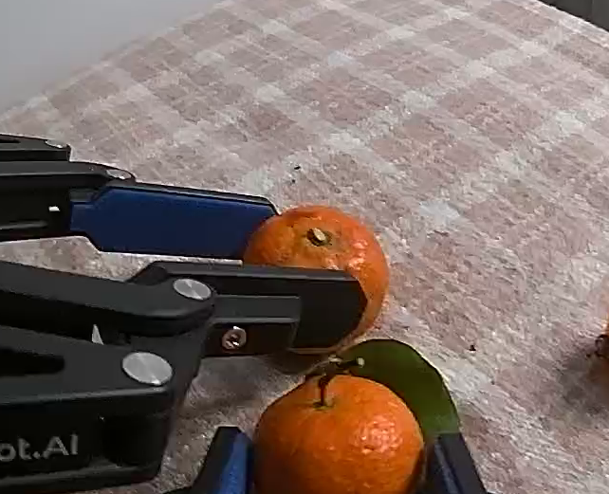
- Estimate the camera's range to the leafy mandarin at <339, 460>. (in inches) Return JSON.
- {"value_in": 4.2}
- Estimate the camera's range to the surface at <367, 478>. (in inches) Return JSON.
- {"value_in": 4.2}
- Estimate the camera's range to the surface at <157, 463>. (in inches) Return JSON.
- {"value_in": 3.1}
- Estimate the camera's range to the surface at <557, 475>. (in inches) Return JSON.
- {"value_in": 4.9}
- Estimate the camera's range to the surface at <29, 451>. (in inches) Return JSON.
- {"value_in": 2.6}
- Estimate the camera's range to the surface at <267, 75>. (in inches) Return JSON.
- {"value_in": 10.0}
